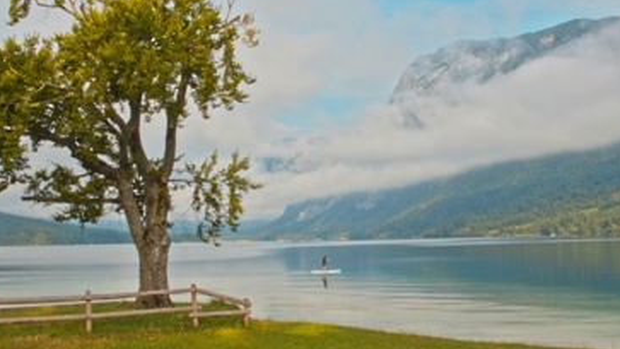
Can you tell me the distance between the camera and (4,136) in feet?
109

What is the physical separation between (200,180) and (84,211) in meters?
7.43

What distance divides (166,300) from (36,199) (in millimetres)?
9492

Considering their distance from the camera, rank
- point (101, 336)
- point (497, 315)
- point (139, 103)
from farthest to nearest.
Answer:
point (497, 315) → point (139, 103) → point (101, 336)

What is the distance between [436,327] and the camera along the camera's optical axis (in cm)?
5560

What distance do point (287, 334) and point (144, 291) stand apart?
8274 millimetres

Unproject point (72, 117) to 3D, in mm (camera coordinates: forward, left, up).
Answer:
(34915, 11786, 2836)

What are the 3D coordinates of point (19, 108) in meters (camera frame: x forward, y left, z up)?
(33.52, 13.91, 3.14)

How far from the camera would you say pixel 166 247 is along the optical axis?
38.5 m

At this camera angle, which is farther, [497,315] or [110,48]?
[497,315]

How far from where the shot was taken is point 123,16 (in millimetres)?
34422

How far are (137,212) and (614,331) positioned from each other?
36131 mm

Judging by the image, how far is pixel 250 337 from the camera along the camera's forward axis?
3056 centimetres

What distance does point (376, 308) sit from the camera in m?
71.2

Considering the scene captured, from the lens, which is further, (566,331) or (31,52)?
(566,331)

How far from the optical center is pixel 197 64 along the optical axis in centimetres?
3616

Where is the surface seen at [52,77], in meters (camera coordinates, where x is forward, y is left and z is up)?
(34.17, 12.57, 4.70)

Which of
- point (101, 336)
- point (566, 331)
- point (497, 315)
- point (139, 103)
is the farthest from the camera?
point (497, 315)

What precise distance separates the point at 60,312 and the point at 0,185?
322 inches

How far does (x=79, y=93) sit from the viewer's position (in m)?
34.7

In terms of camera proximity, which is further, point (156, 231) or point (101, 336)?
point (156, 231)

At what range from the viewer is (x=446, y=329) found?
54.5m

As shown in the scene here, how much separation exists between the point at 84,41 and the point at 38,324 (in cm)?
1376
